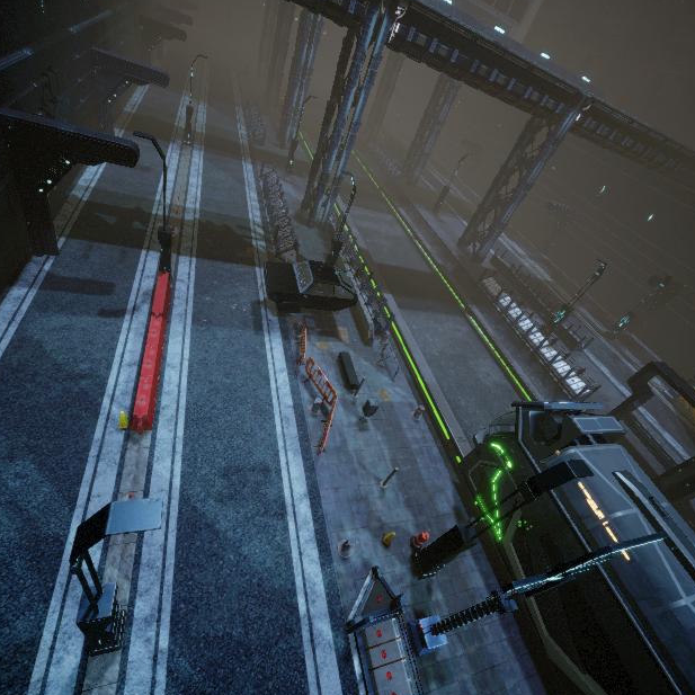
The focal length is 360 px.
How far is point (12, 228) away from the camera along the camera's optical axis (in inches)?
501

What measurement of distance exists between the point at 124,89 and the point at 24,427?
66.9ft

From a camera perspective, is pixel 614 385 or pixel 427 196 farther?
pixel 427 196

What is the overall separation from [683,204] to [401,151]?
1225 inches

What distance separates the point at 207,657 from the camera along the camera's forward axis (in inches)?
297

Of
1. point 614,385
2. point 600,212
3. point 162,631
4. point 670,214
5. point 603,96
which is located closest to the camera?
point 162,631

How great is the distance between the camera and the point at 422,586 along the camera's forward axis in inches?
393

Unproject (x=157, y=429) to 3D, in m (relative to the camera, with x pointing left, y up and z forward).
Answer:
(5.62, -2.43, 10.71)

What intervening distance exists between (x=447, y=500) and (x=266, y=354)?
853 cm

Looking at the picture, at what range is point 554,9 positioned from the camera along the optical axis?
55.7 m

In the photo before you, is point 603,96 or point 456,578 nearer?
point 456,578

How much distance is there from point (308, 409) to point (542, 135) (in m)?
42.8

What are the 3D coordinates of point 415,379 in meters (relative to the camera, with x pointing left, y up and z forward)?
(-3.33, -1.55, 17.69)

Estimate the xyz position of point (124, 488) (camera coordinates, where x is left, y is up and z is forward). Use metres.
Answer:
(5.71, -3.61, 9.28)

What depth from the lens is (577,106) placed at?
22061 millimetres

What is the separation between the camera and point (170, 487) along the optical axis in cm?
967

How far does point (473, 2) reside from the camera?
162 ft

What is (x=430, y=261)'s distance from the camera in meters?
28.7

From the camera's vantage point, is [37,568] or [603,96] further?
[603,96]

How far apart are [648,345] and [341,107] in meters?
29.4

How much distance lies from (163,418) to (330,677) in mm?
7924

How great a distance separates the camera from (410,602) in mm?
9584

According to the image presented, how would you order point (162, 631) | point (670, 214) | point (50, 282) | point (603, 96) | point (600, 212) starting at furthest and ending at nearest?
point (603, 96) → point (600, 212) → point (670, 214) → point (50, 282) → point (162, 631)
